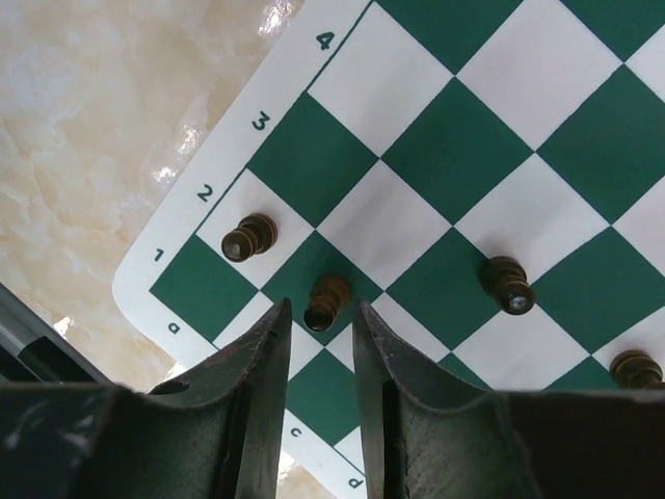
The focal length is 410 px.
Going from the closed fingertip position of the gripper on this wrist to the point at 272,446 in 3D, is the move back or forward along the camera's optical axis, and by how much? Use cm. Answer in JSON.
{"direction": "back", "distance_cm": 5.5}

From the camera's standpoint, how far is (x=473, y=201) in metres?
0.15

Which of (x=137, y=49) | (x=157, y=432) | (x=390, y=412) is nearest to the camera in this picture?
(x=157, y=432)

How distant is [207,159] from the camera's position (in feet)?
0.53

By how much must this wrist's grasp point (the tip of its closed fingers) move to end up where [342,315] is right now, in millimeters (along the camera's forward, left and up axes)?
(21, -8, -6)

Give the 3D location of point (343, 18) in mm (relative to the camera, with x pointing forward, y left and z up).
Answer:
(139, -4, 81)

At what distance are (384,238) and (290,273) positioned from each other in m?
0.04

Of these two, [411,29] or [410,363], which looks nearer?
[410,363]

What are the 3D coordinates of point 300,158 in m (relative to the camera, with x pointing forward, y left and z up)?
(0.155, 0.012, 0.036)

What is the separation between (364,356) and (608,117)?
0.11 meters

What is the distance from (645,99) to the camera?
13.0 cm

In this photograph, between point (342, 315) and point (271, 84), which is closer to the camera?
point (271, 84)

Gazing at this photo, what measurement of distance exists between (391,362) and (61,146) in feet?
0.55

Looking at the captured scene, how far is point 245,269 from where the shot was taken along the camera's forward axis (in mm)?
172

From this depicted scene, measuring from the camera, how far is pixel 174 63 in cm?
15.5

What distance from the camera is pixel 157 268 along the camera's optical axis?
180mm

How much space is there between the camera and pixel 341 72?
0.472 feet

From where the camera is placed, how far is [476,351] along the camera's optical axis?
0.16 metres

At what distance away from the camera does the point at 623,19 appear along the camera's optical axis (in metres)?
0.12

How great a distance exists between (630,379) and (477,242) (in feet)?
0.24

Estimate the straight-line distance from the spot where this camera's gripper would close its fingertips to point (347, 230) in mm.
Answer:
32

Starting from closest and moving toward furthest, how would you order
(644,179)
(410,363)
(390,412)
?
(390,412), (410,363), (644,179)

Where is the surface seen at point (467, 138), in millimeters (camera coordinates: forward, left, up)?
(142, -47, 40)

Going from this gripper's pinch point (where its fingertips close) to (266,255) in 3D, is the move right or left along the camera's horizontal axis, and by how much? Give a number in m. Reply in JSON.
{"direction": "left", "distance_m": 0.024}

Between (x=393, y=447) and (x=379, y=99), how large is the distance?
11.8 cm

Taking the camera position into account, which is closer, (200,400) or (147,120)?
(200,400)

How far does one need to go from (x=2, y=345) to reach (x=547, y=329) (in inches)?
10.26
